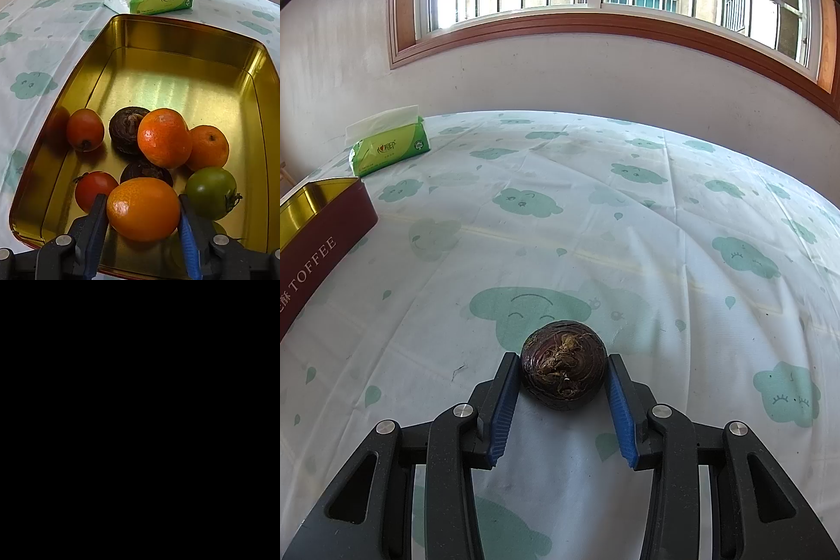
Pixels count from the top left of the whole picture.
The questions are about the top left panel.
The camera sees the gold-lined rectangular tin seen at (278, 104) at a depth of 0.160m.
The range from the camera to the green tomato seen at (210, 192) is 0.125m.
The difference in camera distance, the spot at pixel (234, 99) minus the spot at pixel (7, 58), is -0.040m.
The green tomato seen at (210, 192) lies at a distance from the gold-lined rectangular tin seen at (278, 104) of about 0.109m.
